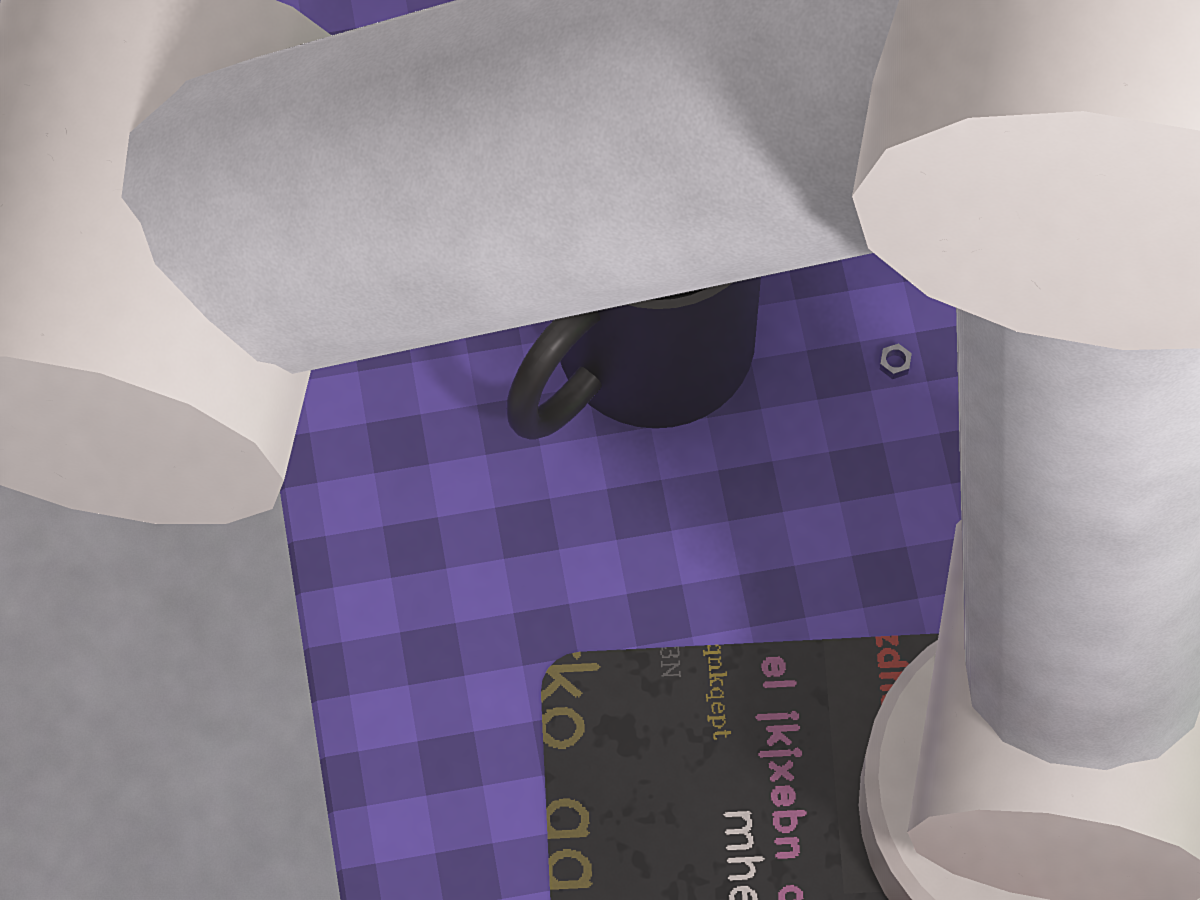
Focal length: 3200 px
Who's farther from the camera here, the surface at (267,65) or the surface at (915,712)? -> It's the surface at (915,712).
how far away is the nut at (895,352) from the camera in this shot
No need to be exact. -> It's 1065 mm away.
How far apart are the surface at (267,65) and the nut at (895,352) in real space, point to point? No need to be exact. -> Looks like 452 mm.
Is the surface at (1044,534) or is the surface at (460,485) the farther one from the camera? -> That's the surface at (460,485).
